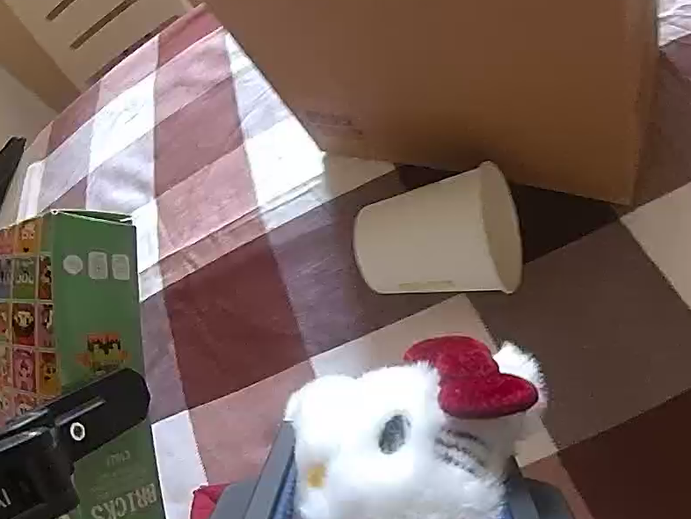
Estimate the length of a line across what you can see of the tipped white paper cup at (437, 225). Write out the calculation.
Real size ≈ 5.8 cm
Edges: (437, 182), (438, 292)
Size in the image = √((438 − 437)² + (292 − 182)²) = 110 px
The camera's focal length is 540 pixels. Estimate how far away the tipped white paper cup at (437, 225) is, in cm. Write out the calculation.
Distance = focal length × real size / size in the image = 540 × 5.8 / 110 = 28.5 cm
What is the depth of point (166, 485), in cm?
34.2
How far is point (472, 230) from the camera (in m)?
0.26
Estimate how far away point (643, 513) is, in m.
0.23
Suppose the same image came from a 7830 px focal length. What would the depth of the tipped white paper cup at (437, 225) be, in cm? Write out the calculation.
Distance = focal length × real size / size in the image = 7830 × 5.8 / 110 = 412.9 cm
